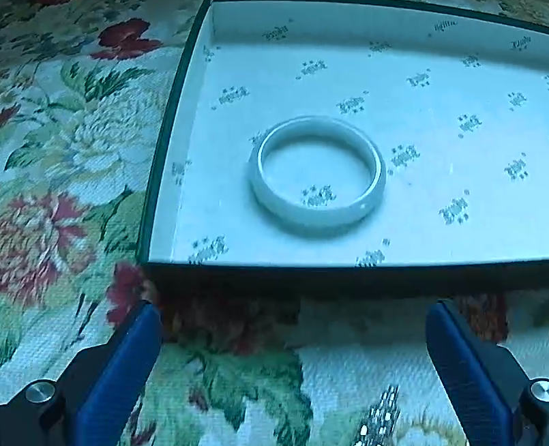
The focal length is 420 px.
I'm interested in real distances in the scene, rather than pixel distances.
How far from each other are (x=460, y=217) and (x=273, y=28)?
7.40 inches

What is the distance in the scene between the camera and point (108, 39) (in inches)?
12.70

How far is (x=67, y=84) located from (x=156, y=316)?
22.5 cm

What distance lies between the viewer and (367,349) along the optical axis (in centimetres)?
16.7

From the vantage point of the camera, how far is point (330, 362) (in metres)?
0.164

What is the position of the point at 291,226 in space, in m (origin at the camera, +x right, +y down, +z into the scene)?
(0.008, 0.001, 0.198)

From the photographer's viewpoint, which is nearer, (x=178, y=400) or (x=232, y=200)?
(x=178, y=400)

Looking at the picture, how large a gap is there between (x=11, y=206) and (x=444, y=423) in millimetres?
240

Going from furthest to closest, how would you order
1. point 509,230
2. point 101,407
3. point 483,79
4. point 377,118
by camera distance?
point 483,79 → point 377,118 → point 509,230 → point 101,407

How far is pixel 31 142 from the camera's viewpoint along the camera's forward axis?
0.759 ft

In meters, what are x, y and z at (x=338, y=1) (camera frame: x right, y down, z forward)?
(0.044, -0.157, 0.267)

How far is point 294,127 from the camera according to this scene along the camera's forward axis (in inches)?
8.82

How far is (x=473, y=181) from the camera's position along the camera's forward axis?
21.5cm

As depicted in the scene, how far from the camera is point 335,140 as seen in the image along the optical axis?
0.227 m

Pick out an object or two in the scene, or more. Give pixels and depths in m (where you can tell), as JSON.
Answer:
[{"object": "pale jade bangle", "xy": [317, 175]}, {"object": "shallow green-rimmed box tray", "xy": [186, 73], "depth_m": 0.223}, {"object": "rhinestone hair clip", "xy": [374, 434], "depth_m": 0.143}]

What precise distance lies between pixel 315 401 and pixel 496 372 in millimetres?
95

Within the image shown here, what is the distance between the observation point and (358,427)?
149 millimetres

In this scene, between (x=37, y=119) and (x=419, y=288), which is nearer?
(x=419, y=288)
